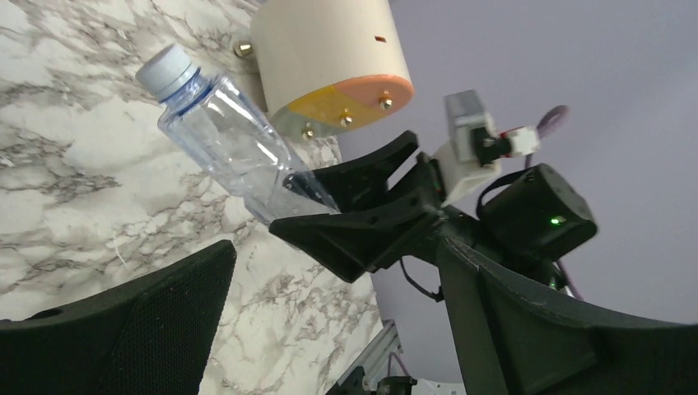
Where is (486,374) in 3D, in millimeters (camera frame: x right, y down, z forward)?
(38, 48, 99)

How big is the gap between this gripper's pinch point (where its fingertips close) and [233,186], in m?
0.124

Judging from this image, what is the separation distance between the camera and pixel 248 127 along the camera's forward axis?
0.740 feet

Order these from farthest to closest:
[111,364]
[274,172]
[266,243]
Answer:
[266,243]
[274,172]
[111,364]

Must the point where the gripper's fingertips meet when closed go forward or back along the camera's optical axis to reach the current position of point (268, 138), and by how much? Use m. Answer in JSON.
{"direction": "forward", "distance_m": 0.090}

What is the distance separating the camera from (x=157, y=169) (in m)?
0.419

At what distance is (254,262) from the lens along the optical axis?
52.8cm

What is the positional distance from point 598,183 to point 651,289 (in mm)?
223

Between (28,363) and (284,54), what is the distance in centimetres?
53.0

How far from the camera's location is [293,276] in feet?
1.969

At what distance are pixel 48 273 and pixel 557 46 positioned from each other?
86.6cm

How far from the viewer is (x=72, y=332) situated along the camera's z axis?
0.212ft

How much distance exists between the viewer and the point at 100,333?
0.071 m

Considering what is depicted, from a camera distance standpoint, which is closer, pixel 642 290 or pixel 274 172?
pixel 274 172

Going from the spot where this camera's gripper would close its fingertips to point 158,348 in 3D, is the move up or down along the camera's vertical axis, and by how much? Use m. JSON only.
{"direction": "down", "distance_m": 0.020}

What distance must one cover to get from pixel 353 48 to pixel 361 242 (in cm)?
32.7

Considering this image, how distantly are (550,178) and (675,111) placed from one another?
0.583 metres

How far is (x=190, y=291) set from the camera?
0.111 m

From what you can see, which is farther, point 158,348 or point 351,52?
point 351,52

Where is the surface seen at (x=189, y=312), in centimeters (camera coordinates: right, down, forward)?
(-5.0, 3.4, 11.0)

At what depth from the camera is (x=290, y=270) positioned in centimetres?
59.8

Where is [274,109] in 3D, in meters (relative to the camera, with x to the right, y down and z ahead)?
(-0.120, -0.144, 0.553)

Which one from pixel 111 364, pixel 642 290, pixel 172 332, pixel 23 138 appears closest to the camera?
pixel 111 364

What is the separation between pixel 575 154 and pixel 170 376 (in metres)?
0.795

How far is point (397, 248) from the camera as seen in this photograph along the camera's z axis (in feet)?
0.880

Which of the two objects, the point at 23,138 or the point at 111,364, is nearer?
the point at 111,364

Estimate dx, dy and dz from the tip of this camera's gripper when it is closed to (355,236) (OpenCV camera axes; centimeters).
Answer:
(1.0, 0.7, 12.0)
